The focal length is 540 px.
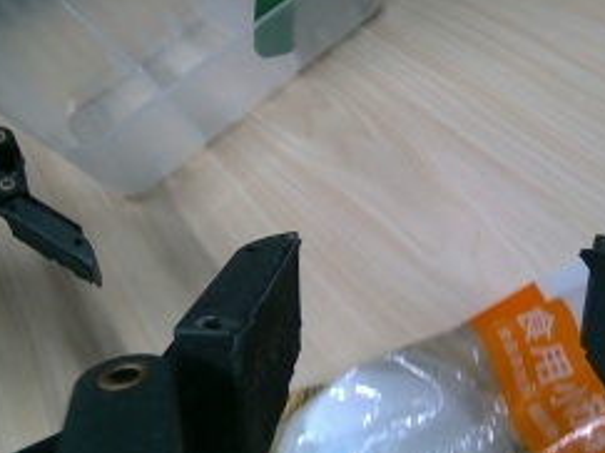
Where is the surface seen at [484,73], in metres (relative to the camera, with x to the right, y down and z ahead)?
(0.104, -0.088, 0.297)

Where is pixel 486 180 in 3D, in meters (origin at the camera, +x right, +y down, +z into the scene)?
(0.090, -0.023, 0.255)

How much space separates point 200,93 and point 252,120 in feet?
0.14

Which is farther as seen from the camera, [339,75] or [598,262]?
[339,75]

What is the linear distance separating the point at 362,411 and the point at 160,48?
33.6 centimetres

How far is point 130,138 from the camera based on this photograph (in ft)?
0.99

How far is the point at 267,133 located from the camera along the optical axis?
33.2 centimetres

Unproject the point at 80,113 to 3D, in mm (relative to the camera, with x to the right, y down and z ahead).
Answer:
(-153, -80, 409)

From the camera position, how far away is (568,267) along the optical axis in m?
0.21

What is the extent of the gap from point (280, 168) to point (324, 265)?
0.07 m

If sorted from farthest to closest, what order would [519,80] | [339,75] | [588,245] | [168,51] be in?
[168,51], [339,75], [519,80], [588,245]

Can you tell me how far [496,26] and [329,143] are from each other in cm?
12.7

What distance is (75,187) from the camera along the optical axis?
1.201ft

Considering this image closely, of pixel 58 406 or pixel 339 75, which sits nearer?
pixel 58 406

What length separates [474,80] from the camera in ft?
0.97

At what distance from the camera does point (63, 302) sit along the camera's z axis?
0.31 m

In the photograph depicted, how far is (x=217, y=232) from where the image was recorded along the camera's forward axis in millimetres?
300

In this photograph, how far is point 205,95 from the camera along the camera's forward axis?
31.5 cm

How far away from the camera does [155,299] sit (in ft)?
0.95

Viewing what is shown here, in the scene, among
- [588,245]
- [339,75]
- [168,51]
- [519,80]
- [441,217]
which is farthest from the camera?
[168,51]

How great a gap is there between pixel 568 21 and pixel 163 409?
32.3 cm

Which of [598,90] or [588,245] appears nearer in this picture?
[588,245]

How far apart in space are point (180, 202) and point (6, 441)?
14.1 cm
